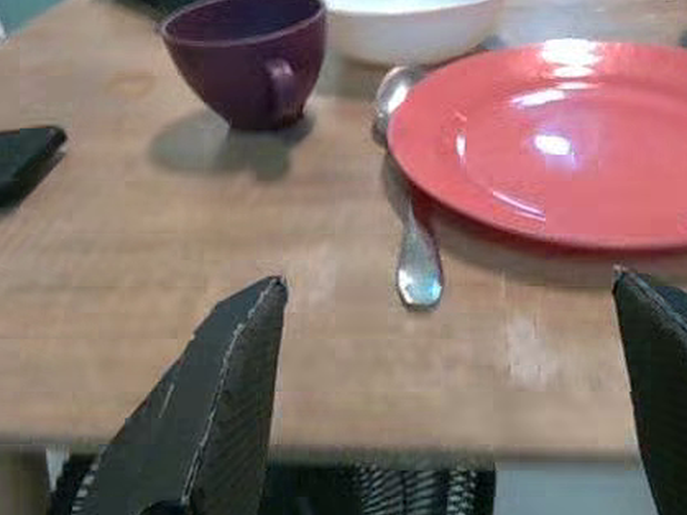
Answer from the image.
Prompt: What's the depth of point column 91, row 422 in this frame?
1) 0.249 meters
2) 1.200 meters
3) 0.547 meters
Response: 1) 0.249 meters

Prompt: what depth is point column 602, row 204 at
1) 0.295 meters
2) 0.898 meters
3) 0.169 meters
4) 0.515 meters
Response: 1) 0.295 meters

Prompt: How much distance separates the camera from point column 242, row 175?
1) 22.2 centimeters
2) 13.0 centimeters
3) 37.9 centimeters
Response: 3) 37.9 centimeters

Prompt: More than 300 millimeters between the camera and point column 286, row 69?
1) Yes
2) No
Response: 1) Yes

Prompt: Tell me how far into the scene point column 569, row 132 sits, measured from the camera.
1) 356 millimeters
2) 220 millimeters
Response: 1) 356 millimeters

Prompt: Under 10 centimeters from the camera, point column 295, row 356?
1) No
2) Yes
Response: 1) No

